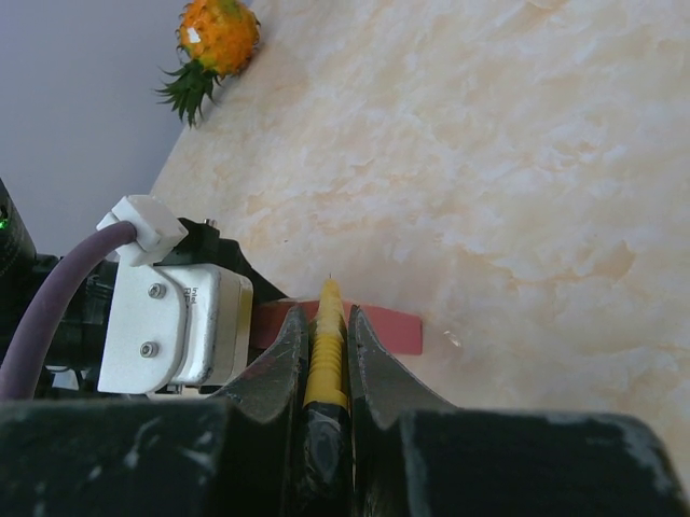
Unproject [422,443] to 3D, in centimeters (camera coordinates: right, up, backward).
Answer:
(0.6, -1.4, -3.3)

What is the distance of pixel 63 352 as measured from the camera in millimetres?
201

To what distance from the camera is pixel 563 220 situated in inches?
9.39

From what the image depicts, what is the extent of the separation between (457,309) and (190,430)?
24.0 centimetres

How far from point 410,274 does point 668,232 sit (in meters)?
0.146

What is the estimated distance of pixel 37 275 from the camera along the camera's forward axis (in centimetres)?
18.6

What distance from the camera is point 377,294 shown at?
0.306 metres

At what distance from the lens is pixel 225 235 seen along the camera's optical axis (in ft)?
1.572

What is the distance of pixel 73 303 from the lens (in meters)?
0.198

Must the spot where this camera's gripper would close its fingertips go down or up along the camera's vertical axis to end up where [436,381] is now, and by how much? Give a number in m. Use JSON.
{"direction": "down", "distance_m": 0.052}

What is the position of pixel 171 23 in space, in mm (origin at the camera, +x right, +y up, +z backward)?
(-287, 397, -694)

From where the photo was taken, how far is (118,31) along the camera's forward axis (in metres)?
0.653

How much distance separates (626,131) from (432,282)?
14.0 centimetres

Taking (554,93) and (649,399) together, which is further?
(554,93)

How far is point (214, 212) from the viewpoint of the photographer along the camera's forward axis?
520mm

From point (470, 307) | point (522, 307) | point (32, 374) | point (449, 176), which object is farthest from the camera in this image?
point (449, 176)

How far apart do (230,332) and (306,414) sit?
7.7cm

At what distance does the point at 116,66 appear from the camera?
664mm

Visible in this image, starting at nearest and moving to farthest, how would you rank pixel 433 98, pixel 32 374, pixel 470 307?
pixel 32 374, pixel 470 307, pixel 433 98

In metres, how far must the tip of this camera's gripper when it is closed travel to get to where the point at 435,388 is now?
0.130

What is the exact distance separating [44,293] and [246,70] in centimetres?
60.1

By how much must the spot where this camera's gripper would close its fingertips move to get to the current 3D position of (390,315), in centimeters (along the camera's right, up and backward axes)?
(3.1, -1.2, -10.6)

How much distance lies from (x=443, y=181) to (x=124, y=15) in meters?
0.633

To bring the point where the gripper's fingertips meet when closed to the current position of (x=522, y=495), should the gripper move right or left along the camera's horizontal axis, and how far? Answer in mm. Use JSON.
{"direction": "right", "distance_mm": 16}

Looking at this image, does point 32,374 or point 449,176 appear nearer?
point 32,374

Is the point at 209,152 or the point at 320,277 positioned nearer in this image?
the point at 320,277

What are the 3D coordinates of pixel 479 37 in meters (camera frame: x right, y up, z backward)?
(0.108, 0.181, -0.336)
